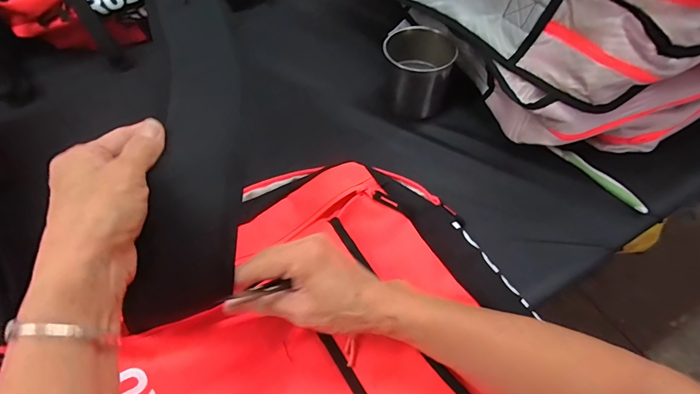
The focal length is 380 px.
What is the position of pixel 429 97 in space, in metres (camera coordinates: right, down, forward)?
(0.117, -0.147, 0.552)

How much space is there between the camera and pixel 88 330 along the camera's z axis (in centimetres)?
20.7

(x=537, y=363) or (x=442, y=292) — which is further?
(x=442, y=292)

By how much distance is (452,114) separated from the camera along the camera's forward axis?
574 millimetres

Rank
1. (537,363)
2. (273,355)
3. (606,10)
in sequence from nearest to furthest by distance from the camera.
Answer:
(537,363)
(273,355)
(606,10)

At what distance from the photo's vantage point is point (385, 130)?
22.06 inches

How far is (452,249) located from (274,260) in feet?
0.68

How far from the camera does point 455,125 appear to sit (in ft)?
1.86

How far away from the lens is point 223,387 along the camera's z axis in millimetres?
325

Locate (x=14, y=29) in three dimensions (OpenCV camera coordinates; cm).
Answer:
(-52.3, -26.1, 58.5)

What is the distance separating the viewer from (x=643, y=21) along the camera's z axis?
36.8cm

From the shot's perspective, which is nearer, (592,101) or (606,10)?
(606,10)

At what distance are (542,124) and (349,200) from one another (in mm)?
272

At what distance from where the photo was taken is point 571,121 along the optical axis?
1.475 ft

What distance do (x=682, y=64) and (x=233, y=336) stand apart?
0.54 m

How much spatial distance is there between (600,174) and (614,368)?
29.5 cm

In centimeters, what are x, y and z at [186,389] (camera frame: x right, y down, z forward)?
(-13.8, 16.2, 31.7)

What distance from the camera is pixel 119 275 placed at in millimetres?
237

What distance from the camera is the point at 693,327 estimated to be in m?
1.14

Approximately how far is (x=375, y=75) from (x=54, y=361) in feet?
1.85

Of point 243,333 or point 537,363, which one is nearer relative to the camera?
point 537,363

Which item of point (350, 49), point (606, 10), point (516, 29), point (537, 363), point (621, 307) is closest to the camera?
point (537, 363)

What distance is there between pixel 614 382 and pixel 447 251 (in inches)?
6.88
